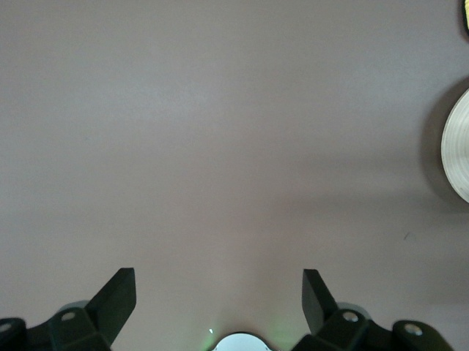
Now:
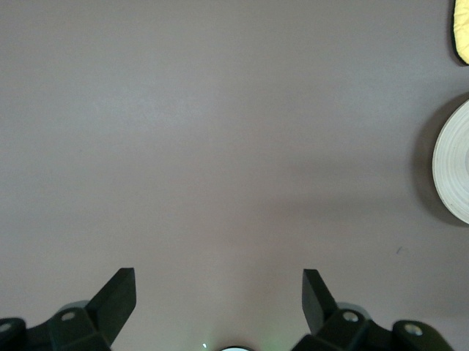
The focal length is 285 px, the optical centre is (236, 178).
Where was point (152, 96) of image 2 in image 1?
[155, 82]
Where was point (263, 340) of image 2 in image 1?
[269, 326]
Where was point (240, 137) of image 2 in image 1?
[244, 122]
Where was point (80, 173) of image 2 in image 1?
[86, 161]
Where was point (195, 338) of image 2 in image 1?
[201, 325]
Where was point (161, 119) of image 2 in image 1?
[165, 106]
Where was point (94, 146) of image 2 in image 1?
[99, 134]
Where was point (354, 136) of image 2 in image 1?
[360, 119]
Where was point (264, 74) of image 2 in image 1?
[268, 58]
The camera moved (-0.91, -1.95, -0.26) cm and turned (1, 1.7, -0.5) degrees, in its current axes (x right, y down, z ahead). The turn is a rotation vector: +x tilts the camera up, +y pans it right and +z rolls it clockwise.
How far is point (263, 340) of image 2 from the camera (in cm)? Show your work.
Same point in image 1: (269, 326)
Lens distortion: small
Corrected for the turn = (269, 326) rotated by (-1, -1.7, 0.5) degrees = (259, 332)
Parallax in y = 332 - 340 = -8 px, too small to triangulate
Estimated depth: about 69.1 cm
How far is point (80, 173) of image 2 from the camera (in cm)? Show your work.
Same point in image 1: (86, 161)
Lens distortion: small
Corrected for the turn = (86, 161) rotated by (-1, -1.7, 0.5) degrees = (75, 164)
Parallax in y = 164 - 173 = -9 px, too small to triangulate
Estimated depth: about 63.2 cm
